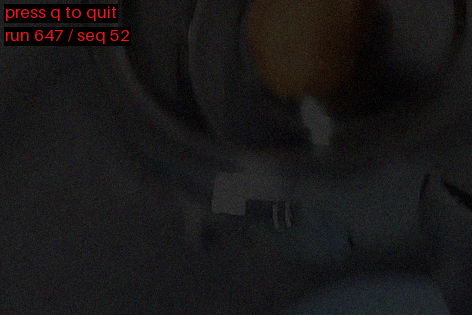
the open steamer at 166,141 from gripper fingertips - 14.2 cm
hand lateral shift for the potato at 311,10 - right: 5.3 cm
